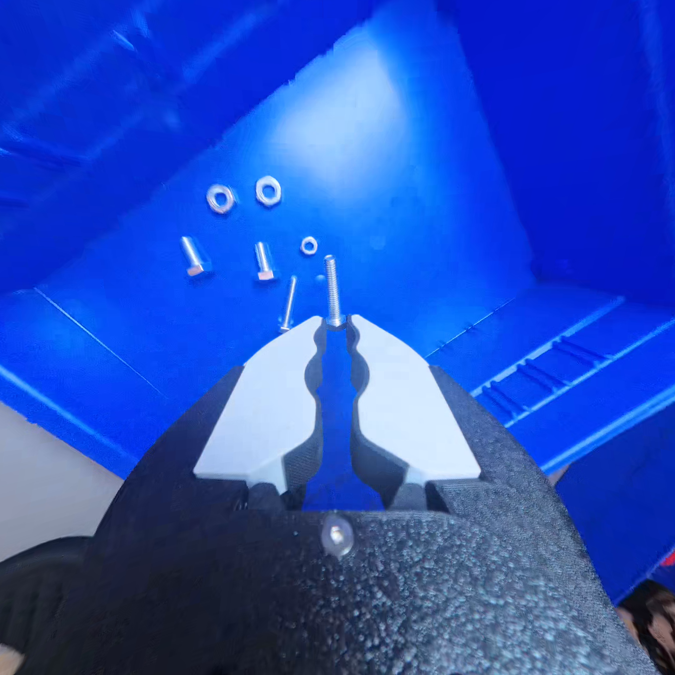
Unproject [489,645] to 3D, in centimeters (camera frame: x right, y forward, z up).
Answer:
(2.1, 3.9, -4.2)

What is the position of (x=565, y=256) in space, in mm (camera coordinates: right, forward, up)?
(143, 178, 51)

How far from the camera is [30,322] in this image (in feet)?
0.478

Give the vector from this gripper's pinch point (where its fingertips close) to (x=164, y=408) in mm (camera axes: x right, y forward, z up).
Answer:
(-115, 44, -55)

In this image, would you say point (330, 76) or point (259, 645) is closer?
point (259, 645)

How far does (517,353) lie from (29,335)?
10.43 inches

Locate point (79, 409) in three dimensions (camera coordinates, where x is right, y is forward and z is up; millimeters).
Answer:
(-130, 143, -36)

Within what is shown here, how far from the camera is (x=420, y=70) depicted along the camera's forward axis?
14.9 centimetres

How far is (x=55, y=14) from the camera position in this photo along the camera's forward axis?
0.205 feet

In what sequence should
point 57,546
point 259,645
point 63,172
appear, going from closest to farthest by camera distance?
point 259,645 < point 63,172 < point 57,546

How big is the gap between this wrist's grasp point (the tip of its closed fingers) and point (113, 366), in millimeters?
140

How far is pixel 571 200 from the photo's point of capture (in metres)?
0.152

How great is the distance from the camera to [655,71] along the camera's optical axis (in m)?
0.097

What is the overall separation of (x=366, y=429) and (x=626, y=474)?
336 millimetres

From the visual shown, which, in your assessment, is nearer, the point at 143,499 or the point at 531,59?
the point at 143,499

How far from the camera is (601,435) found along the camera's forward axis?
12.3 centimetres

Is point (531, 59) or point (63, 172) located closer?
point (63, 172)

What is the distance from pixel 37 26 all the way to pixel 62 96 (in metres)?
0.020

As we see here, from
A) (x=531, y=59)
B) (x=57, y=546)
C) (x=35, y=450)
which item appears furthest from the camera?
(x=57, y=546)

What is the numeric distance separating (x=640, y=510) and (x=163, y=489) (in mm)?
376

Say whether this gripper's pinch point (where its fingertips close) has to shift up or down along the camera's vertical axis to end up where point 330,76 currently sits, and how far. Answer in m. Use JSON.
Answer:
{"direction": "up", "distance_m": 0.125}

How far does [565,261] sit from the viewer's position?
0.592 feet

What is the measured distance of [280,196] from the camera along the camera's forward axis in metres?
0.155

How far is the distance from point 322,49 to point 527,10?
8.7 centimetres

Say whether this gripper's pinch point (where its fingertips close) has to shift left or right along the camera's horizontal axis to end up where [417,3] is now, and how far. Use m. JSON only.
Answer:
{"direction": "right", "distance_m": 0.040}

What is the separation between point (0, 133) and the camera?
7.7 centimetres

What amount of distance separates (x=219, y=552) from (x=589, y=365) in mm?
178
